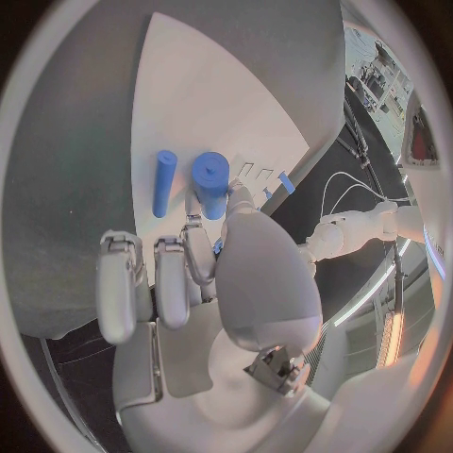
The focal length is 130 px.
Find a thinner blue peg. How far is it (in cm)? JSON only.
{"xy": [164, 182], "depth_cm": 8.4}
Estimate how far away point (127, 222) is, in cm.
11.0
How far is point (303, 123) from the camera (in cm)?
16.6
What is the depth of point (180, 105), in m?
0.064
